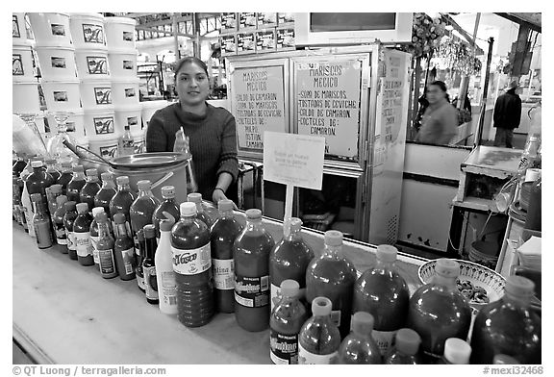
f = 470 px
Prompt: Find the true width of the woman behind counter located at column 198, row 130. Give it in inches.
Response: 18.2 in

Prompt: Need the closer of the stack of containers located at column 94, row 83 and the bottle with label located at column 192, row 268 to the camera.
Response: The bottle with label

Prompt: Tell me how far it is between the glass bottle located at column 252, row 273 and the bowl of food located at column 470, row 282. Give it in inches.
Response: 23.5 in

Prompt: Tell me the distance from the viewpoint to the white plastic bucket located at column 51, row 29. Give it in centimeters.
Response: 260.7 cm

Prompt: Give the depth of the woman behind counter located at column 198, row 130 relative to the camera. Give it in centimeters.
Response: 238.4 cm

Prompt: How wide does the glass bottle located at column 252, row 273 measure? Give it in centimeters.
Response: 8.7 cm

